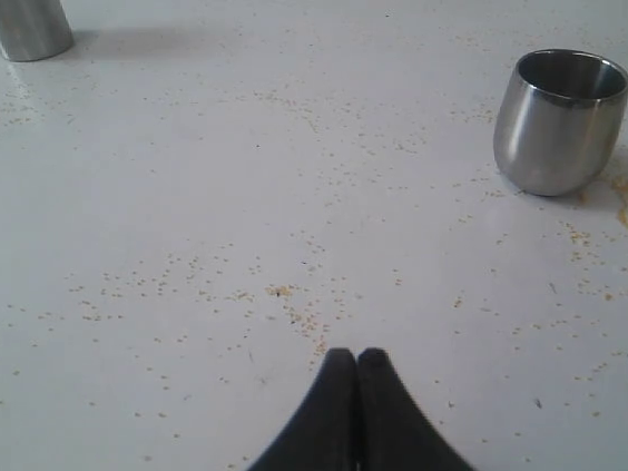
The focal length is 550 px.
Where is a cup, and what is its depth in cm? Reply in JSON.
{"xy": [560, 121], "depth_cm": 32.5}
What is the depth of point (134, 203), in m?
0.363
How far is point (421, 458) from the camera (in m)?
0.075
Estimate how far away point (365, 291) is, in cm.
30.2
